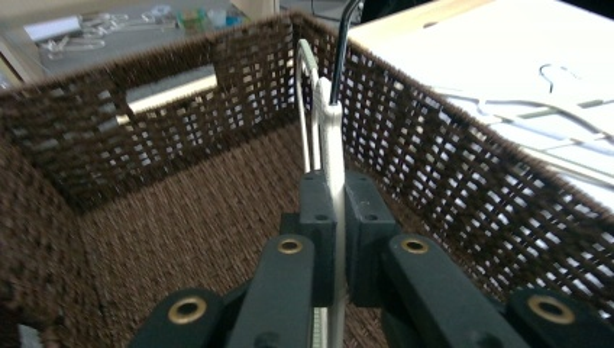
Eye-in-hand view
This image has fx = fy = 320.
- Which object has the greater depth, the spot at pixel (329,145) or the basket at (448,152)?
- The basket at (448,152) is further away.
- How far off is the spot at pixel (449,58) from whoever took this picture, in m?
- Its depth is about 0.463 metres.
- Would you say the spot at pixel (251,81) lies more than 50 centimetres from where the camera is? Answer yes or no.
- no
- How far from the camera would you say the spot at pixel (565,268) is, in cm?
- Maybe 18.9 centimetres.
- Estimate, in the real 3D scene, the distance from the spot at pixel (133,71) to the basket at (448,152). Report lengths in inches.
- About 9.9 inches apart.
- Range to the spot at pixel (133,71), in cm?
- About 25.2 centimetres.
